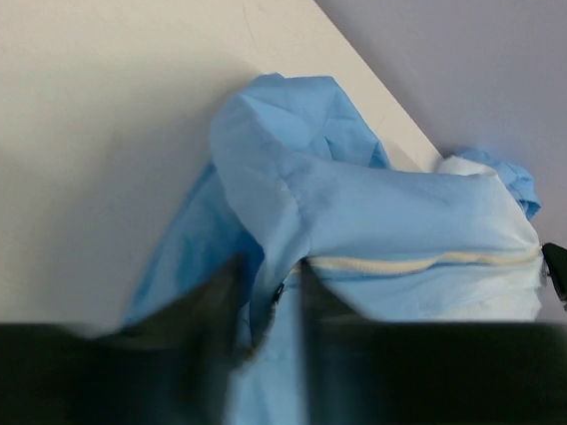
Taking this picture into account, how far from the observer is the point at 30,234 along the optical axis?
0.200m

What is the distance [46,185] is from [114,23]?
123 millimetres

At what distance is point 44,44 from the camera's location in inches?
8.84

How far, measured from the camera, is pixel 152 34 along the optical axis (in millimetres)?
282

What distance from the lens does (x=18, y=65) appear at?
212mm

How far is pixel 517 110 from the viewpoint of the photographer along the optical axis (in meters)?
0.535

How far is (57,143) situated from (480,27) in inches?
17.56

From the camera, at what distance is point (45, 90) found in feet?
0.722

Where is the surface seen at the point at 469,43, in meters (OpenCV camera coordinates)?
(0.219, -0.199, 0.461)

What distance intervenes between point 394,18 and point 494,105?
197 mm

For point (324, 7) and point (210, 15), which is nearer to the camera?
point (210, 15)

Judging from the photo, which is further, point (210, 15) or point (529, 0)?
point (529, 0)

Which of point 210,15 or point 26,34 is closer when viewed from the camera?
point 26,34

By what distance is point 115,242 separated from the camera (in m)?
0.233

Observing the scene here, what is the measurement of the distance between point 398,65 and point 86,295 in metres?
0.505

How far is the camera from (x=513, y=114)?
1.779 ft

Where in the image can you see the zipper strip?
(420, 262)

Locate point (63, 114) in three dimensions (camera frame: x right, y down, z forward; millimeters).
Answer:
(-127, -57, 225)
